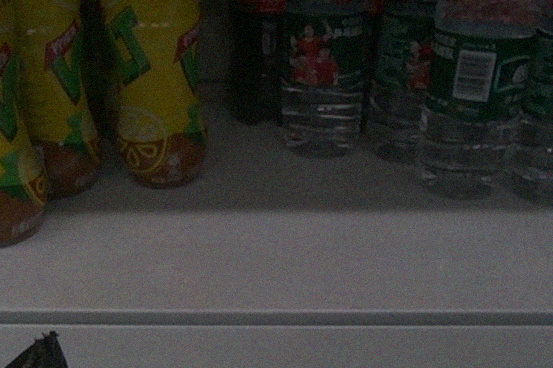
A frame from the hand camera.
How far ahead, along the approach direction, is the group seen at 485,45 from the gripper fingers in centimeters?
30.8 centimetres

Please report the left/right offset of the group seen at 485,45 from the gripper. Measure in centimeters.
Right by 13.8 centimetres

